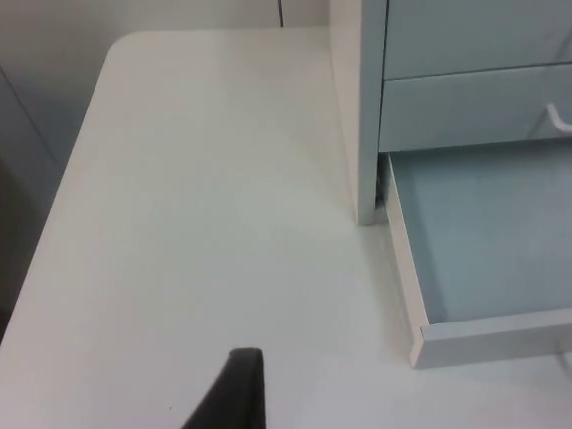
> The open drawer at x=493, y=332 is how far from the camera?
42.4cm
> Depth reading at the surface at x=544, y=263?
52.5cm
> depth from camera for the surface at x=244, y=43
74.2cm
